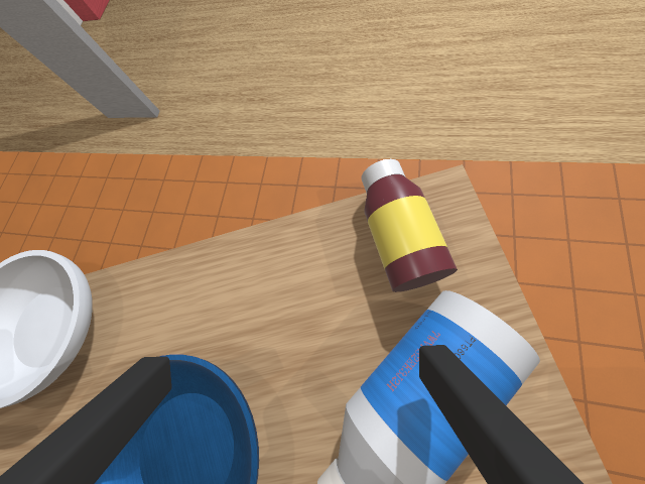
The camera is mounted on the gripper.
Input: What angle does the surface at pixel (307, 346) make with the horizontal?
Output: 0 deg
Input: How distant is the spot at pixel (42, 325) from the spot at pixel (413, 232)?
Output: 12 inches
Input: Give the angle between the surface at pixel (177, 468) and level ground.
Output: 0 deg
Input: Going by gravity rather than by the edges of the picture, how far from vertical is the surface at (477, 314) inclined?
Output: 68 deg
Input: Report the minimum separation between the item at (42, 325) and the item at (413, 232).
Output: 9 inches
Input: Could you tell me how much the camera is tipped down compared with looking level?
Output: 68 deg
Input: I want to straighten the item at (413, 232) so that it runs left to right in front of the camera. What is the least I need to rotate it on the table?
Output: 75 deg
